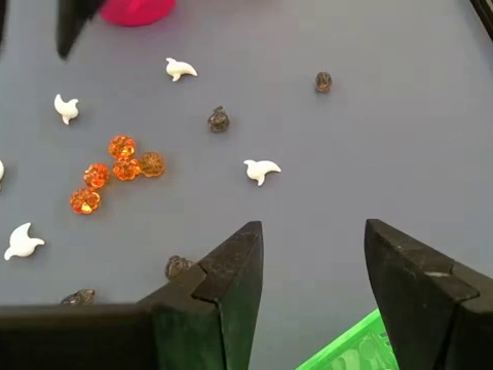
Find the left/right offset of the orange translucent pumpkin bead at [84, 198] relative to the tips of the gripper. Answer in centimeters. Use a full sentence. I need to move sideways to line up with the orange translucent pumpkin bead at [84, 198], and the move is 18.0 cm to the left.
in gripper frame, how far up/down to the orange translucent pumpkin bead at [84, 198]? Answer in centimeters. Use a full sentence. For the arm to point straight at the orange translucent pumpkin bead at [84, 198], its up/down shift in the end effector's frame is 5.6 cm down.
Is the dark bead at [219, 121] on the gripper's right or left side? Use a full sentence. In the photo, the dark bead at [219, 121] is found to the left of the gripper.
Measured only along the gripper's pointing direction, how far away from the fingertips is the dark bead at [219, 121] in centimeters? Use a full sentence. The remaining forward travel before the fingers are even with the dark bead at [219, 121] is 23.4 cm.
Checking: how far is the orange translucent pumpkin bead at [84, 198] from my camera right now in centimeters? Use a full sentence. The distance between the lens and the orange translucent pumpkin bead at [84, 198] is 28.8 cm.
